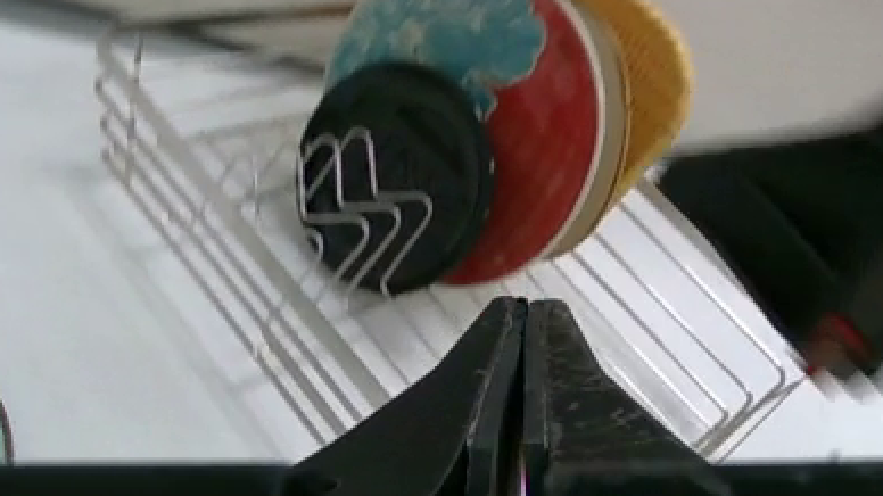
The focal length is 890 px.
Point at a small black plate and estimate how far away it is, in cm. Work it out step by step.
Pixel: (424, 128)
Edges: (395, 64), (395, 292)
Apparent size = 292 - 64 = 228 px
Real size: about 14.2 cm
Distance = focal length * real size / apparent size = 890 * 14.2 / 228 = 55.4 cm
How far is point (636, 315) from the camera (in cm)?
70.7
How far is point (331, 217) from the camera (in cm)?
57.1
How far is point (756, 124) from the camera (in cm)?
97.1
